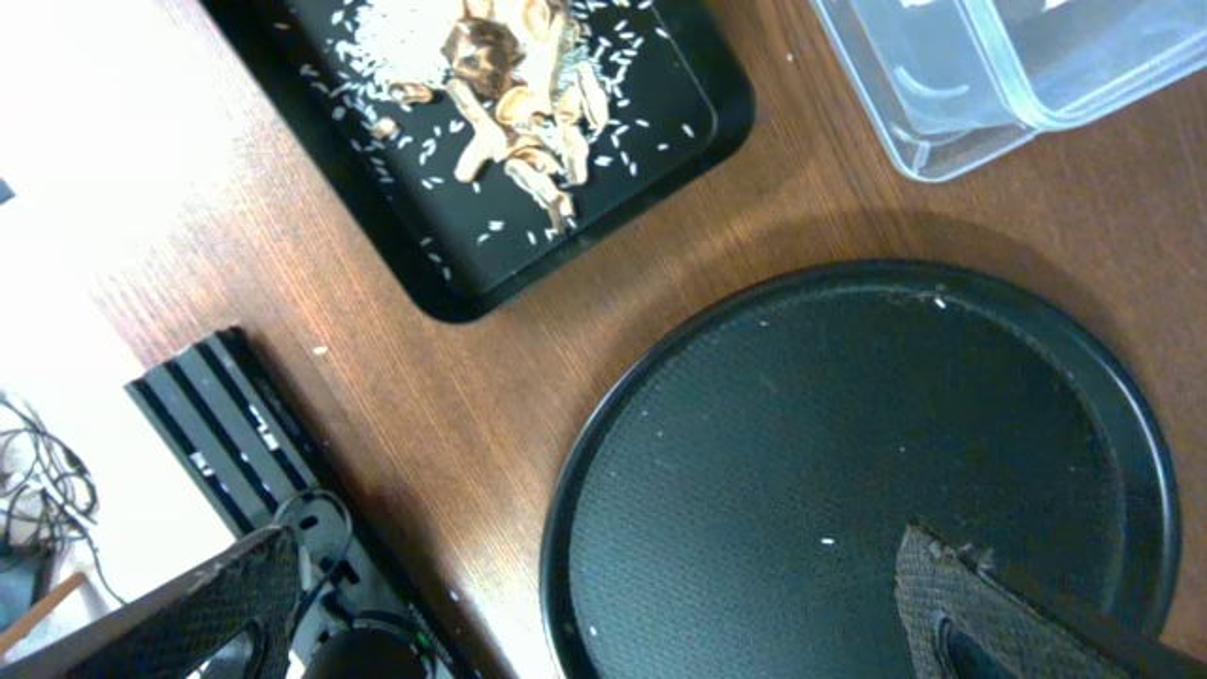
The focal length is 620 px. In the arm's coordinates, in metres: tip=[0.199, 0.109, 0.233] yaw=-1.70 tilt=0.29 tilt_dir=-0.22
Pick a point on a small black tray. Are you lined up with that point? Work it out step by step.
Small black tray: at (462, 272)
Spot straight below the gripper: (592, 327)
Gap right in the picture: about -0.070 m
Gap up in the picture: about 0.030 m
Picture right, in the arm's axes = (cos(yaw), sin(yaw)) = (cos(-1.70), sin(-1.70)) = (-0.129, -0.992)
Picture up, in the arm's axes = (-sin(yaw), cos(yaw)) = (0.992, -0.129)
Move = gap right * picture right + gap up * picture up = -0.070 * (-0.129, -0.992) + 0.030 * (0.992, -0.129) = (0.039, 0.066) m
Target = tip + move = (0.199, 0.109) + (0.039, 0.066) = (0.238, 0.175) m
Length of the move = sqrt(0.039^2 + 0.066^2) = 0.077 m
Lined up (within 0.02 m)? 0.077 >= 0.02, so no
